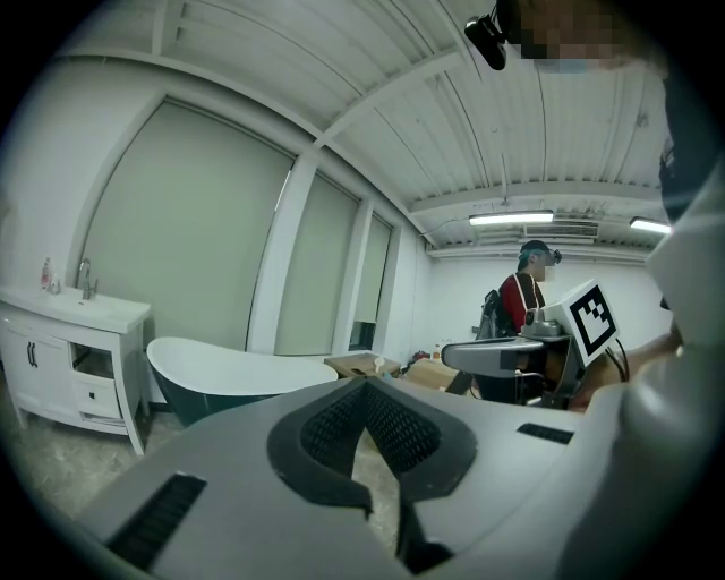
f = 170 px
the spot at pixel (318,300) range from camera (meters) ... 1.89
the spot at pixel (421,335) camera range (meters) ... 3.53
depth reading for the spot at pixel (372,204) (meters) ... 2.17
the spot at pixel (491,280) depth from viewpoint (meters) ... 2.92
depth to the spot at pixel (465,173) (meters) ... 1.68
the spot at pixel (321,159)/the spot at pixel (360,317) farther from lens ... spot at pixel (360,317)
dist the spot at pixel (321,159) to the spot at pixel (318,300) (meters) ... 1.57
